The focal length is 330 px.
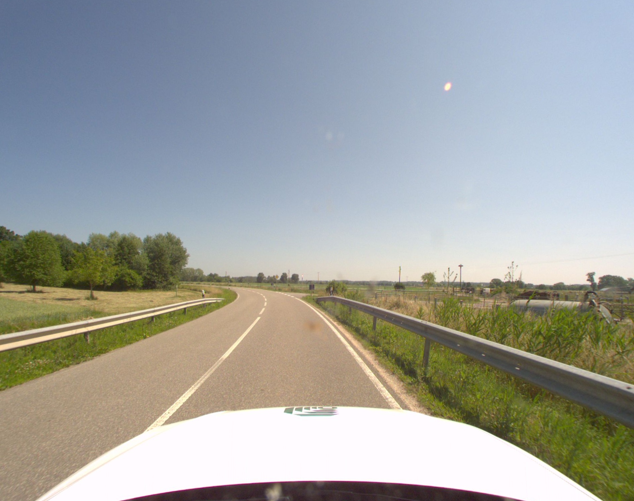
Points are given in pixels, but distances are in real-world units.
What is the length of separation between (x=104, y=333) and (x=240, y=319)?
5.27 metres

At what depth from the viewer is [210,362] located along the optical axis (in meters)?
6.25

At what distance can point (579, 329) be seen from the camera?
18.9 ft

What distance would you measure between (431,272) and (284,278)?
1107 inches

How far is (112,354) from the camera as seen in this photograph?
24.5 ft

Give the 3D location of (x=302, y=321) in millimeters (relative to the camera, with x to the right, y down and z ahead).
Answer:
(-580, 2769, 12631)

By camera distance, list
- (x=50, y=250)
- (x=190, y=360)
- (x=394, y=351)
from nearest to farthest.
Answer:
1. (x=190, y=360)
2. (x=394, y=351)
3. (x=50, y=250)

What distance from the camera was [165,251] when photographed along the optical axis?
72.7m

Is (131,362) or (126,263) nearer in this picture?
(131,362)

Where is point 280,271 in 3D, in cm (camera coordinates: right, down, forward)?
(-626, 370, 5571)

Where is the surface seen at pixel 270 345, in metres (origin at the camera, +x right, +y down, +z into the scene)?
(-1.17, 2.35, 7.92)

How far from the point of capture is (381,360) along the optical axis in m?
6.27

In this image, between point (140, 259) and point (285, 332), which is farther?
point (140, 259)

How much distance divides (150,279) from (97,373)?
70.9 metres

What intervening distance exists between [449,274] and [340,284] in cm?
1441

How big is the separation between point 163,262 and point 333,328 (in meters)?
69.8

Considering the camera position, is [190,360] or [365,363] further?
[190,360]

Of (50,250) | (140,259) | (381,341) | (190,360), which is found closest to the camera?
(190,360)

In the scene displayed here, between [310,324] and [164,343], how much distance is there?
4.94 m

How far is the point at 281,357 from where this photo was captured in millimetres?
6494

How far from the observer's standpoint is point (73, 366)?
644 centimetres

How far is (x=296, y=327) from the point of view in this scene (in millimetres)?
10895

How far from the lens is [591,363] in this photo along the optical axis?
4652mm
